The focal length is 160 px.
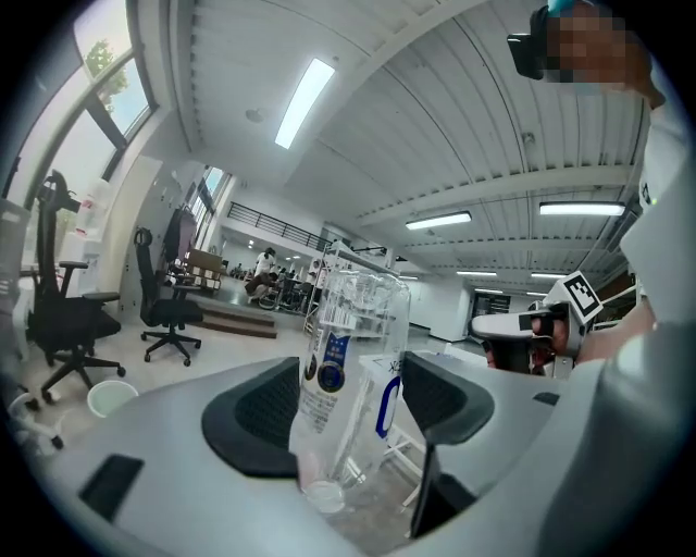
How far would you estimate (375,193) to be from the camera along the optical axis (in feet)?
9.299

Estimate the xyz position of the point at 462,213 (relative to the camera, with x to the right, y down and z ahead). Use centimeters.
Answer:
(166.8, -95.1, 211.4)

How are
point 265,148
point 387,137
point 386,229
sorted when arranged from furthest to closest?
point 386,229, point 265,148, point 387,137

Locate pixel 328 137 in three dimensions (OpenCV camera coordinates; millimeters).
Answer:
(-301, -1846, 1785)

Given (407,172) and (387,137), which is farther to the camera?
(407,172)

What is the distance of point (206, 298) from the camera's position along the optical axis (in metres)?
2.343

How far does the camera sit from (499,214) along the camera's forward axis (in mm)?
2208

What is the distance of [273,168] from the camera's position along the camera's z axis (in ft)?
8.500

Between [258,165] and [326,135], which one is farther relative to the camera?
[258,165]

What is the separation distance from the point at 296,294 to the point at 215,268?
1991 millimetres

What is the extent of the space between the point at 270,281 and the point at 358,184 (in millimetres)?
2709

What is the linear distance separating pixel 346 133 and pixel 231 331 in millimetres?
3199

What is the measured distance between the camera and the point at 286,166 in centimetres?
246.4

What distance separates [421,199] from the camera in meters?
2.576

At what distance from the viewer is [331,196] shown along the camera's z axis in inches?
129.57

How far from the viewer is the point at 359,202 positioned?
3302 millimetres

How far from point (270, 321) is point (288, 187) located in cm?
265.7
